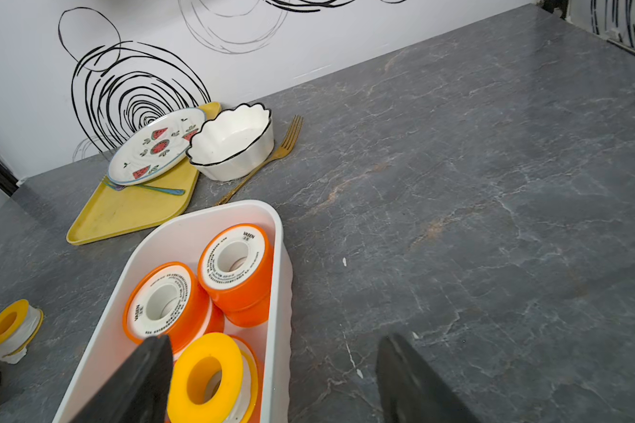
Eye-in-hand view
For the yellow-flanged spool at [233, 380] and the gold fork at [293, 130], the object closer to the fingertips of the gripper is the yellow-flanged spool.
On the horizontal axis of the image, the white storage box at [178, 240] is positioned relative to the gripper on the left.
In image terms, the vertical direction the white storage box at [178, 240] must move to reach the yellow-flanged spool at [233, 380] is down.
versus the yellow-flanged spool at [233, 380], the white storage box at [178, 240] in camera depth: farther
